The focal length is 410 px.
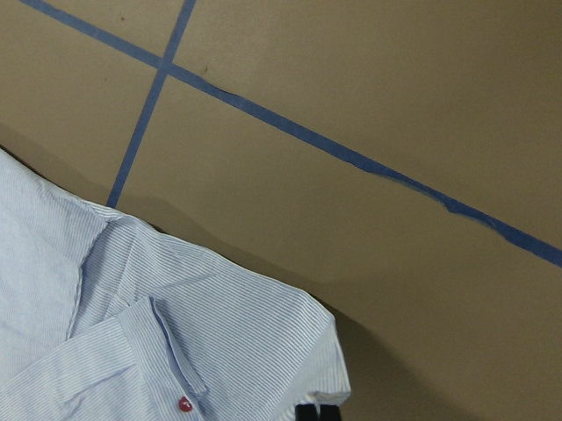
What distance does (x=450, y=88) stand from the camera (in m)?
0.28

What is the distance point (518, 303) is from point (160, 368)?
0.28 meters

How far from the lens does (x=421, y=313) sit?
29.1cm

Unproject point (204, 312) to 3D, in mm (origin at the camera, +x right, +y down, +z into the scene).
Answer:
(-65, 87, 339)

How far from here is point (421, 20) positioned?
0.929ft

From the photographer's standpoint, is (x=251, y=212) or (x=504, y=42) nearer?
(x=504, y=42)

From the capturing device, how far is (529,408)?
0.894 ft

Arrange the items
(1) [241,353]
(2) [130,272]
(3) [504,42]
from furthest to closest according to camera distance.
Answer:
(2) [130,272] → (1) [241,353] → (3) [504,42]

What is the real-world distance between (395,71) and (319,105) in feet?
0.19

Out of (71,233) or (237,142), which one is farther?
(71,233)

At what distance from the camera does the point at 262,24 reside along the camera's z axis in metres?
0.32

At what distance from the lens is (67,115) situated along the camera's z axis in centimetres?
37.7

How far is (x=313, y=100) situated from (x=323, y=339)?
175mm

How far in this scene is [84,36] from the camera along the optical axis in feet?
1.21

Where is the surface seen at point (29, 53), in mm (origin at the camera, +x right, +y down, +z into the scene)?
(-243, -151, 389)

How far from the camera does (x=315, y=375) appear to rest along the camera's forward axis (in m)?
0.24

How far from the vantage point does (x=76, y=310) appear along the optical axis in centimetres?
37.4

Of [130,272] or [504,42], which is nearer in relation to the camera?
[504,42]

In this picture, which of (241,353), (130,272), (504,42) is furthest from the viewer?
(130,272)

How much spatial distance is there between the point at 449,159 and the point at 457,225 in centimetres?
4.7

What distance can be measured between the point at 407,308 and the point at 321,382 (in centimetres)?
10.6

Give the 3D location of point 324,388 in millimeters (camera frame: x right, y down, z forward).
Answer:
(22, 92, 208)

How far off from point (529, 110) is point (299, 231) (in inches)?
6.98
